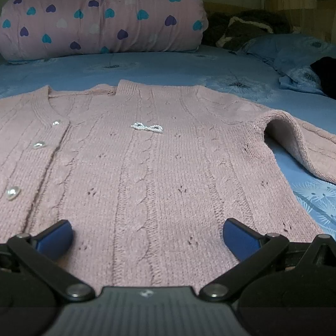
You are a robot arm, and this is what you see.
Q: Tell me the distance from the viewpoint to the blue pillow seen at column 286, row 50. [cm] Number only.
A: 67.7
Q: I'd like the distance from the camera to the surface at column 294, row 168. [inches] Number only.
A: 8.5
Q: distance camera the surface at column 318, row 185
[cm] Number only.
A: 19.3
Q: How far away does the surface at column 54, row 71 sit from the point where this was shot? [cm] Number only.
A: 58.6
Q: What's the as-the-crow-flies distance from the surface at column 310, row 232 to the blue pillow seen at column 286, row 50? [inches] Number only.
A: 30.9
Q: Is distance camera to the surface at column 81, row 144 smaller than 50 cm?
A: yes
